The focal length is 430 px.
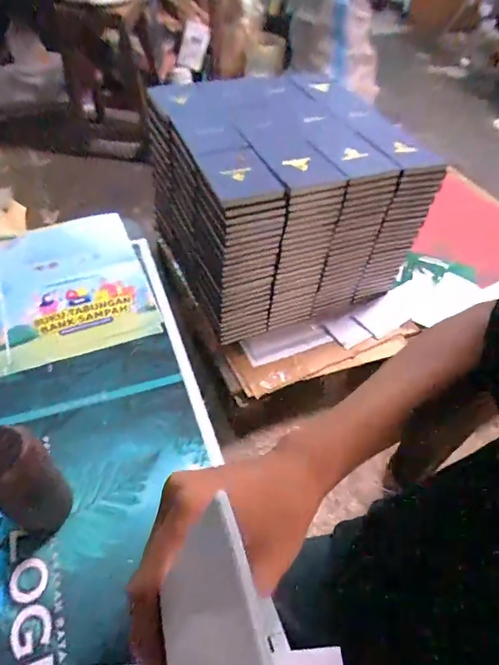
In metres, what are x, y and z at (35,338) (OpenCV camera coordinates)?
(-0.219, 0.006, 0.441)

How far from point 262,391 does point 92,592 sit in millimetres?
900

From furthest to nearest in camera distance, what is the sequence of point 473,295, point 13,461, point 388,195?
point 473,295 > point 388,195 > point 13,461

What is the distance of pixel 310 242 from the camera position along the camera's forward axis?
3.736 ft

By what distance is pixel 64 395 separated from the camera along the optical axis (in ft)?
1.305

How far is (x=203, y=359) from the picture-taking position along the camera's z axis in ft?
3.929

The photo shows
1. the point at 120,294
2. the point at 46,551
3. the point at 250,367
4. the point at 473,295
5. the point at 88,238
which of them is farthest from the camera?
the point at 473,295

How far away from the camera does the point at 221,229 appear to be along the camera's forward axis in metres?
1.010

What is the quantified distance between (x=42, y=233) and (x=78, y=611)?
1.431 feet

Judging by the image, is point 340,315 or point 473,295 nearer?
point 340,315

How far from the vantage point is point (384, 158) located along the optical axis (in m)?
1.181

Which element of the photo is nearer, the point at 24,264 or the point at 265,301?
the point at 24,264

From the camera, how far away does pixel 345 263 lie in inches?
49.66

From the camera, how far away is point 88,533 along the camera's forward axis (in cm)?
32.4

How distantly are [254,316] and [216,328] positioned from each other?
0.117m

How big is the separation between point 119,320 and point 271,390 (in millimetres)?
773

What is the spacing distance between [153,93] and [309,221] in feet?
2.347

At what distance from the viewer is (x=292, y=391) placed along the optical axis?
3.936ft

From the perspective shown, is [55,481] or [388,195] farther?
[388,195]

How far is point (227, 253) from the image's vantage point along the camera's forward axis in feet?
3.512

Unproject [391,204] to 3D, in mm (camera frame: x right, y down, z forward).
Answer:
(373, -337, 1135)

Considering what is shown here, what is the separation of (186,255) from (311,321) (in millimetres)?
455

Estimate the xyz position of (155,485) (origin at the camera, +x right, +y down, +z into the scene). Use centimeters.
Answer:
(-7.7, 12.4, 35.0)
